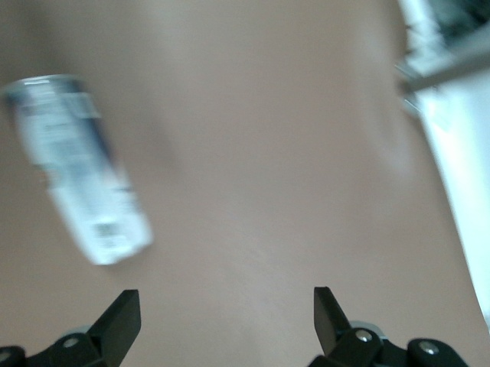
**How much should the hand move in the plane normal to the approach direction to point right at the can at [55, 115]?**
left 20.6cm, up 11.9cm

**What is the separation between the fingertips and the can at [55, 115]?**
30.4cm

